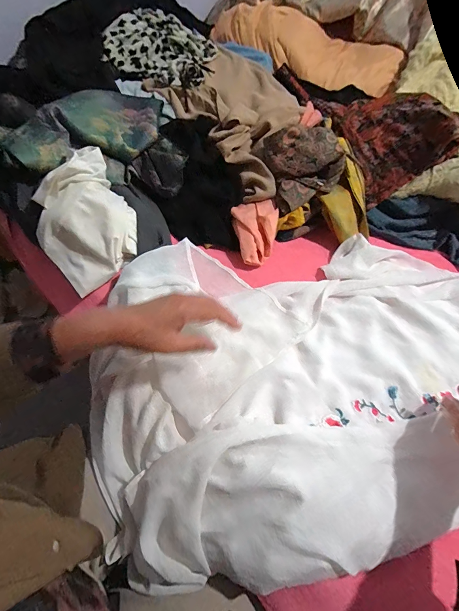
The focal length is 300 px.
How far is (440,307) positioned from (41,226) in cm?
70.3

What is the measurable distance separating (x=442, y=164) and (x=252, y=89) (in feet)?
1.484

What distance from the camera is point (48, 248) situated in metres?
0.494

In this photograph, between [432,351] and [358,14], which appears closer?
[432,351]

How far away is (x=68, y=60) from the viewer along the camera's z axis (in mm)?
775

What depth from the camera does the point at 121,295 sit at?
471 mm

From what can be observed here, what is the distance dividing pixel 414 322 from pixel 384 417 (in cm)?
18.1

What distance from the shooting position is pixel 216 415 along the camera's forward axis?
1.370ft

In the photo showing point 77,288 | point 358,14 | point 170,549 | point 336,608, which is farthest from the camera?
point 358,14

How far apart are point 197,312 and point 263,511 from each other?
0.831 ft

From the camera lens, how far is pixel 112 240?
483mm

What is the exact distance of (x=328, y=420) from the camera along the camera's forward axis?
43.4 cm

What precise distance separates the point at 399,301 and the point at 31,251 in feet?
2.519

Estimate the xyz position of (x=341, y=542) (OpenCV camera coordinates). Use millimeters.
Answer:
(127, 271, 342)

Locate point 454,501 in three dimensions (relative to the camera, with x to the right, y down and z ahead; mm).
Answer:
(273, 239, 369)

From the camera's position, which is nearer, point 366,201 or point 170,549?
point 170,549

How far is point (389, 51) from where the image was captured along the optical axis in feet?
2.755

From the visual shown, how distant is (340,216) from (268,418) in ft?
1.370

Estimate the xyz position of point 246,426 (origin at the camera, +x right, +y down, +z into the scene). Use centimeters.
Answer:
(2.2, 16.4, 40.2)

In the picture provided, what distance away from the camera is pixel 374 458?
1.297ft

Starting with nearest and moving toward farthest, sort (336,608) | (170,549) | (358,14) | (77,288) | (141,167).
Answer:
1. (336,608)
2. (170,549)
3. (77,288)
4. (141,167)
5. (358,14)

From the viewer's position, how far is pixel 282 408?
42.5cm

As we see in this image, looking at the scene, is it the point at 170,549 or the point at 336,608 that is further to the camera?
the point at 170,549
